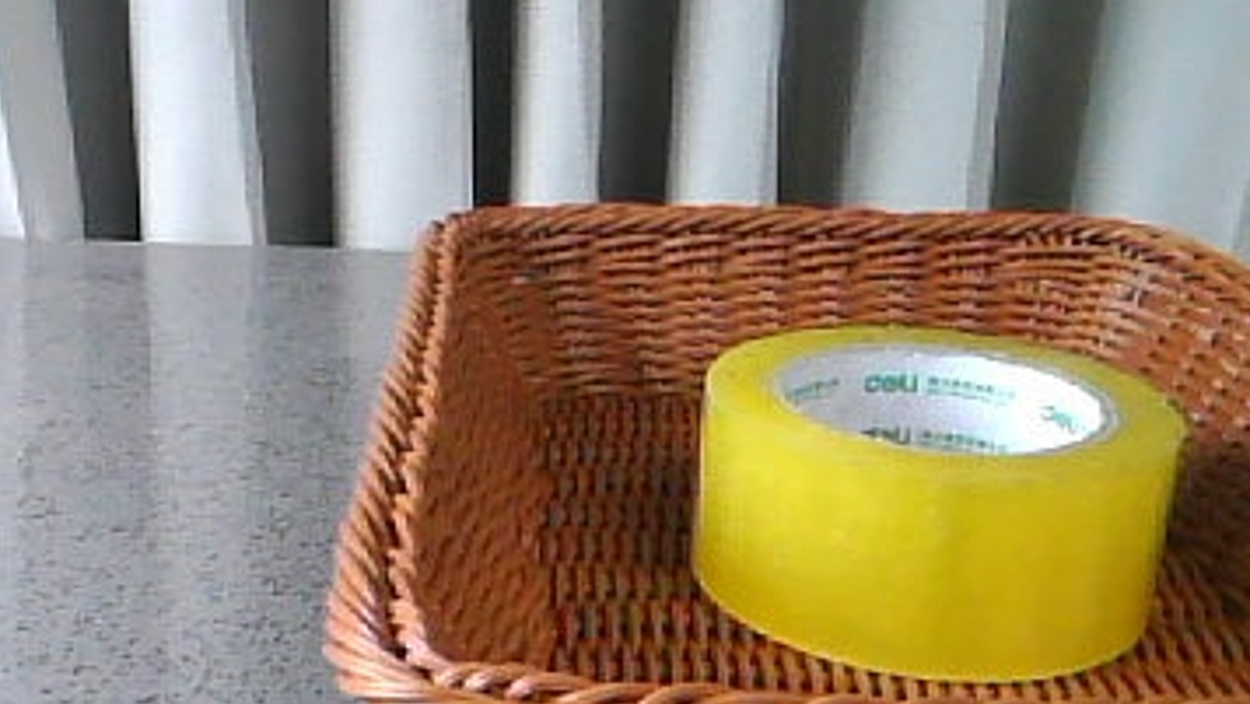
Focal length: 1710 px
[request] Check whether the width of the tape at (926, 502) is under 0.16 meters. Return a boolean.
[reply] True
